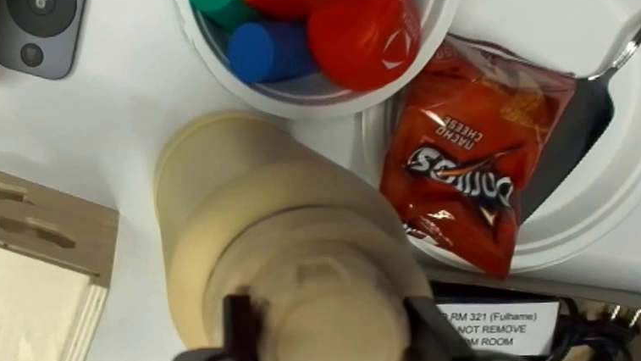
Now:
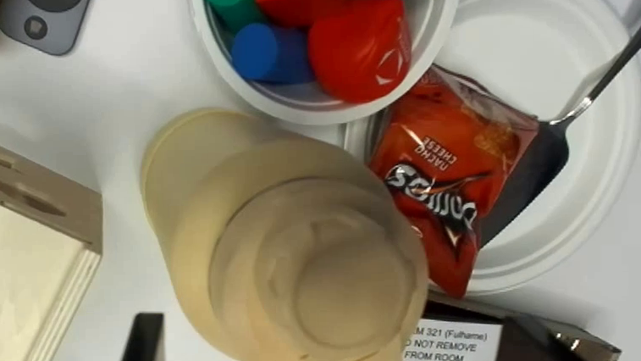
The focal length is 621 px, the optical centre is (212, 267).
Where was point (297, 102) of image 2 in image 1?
[304, 97]
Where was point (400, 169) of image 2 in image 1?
[422, 152]
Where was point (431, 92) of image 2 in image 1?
[448, 68]
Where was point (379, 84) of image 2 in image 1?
[388, 68]
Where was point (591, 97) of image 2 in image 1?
[636, 42]
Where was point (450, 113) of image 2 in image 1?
[470, 87]
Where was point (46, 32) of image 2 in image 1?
[43, 58]
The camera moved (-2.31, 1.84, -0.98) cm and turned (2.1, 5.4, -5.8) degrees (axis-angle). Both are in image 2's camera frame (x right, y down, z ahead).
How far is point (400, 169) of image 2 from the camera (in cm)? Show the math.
Match in image 1: (422, 152)
Lens distortion: small
With the camera's turn undone = (422, 152) rotated by (-2.1, -5.4, 5.8) degrees = (367, 196)
Shift in x = 367 - 400 = -33 px
Pixels from centre = 367 - 212 = 155 px
Depth = (focal length * move right - pixels from centre * move ahead) / shift = (621 * (-2.31) - 155 * (-0.98)) / (-33) = (-1434.51 - (-151.9)) / (-33) = -1282.61 / (-33) = 38.9 cm
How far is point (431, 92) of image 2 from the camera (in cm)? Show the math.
Match in image 1: (448, 68)
Lens distortion: small
With the camera's turn undone = (448, 68) rotated by (-2.1, -5.4, 5.8) degrees = (398, 119)
Shift in x = 398 - 431 = -33 px
Pixels from centre = 398 - 212 = 186 px
Depth = (focal length * move right - pixels from centre * move ahead) / shift = (621 * (-2.31) - 186 * (-0.98)) / (-33) = (-1434.51 - (-182.28)) / (-33) = -1252.23 / (-33) = 37.9 cm
